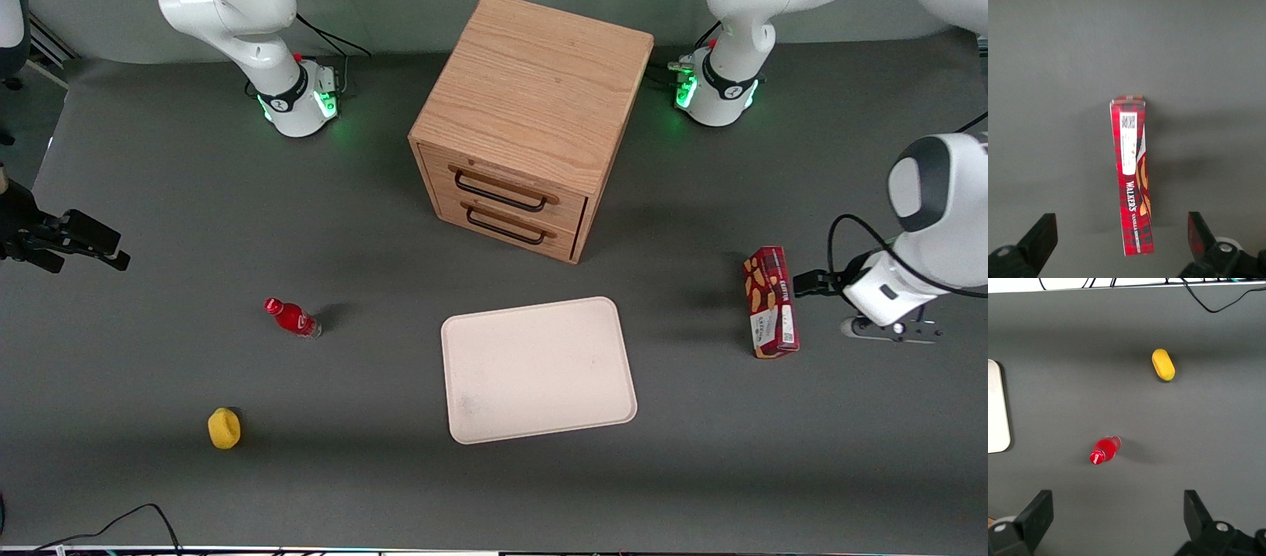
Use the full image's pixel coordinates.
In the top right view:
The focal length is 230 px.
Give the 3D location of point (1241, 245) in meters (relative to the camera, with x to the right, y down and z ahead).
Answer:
(0.217, 0.202, 0.410)

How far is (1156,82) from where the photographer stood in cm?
34.4

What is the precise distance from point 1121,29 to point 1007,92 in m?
0.20

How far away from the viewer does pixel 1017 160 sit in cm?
38.8

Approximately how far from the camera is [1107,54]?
13.26 inches

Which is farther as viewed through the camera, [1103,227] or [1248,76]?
[1103,227]

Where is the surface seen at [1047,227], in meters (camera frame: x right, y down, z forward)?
(-0.047, 0.053, 0.135)

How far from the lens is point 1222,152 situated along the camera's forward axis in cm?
36.7

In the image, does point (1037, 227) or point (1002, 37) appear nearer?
point (1037, 227)

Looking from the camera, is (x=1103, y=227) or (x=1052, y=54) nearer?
(x=1052, y=54)

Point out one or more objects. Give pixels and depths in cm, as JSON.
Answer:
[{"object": "red cookie box", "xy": [1132, 180], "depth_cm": 26.6}]

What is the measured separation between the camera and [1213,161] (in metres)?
0.37

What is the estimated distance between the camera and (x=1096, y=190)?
15.55 inches

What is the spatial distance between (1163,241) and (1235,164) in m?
0.20

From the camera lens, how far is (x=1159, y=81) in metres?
0.34

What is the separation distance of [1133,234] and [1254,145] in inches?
9.54

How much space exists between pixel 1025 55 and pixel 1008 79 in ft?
0.15

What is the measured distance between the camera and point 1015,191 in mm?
402
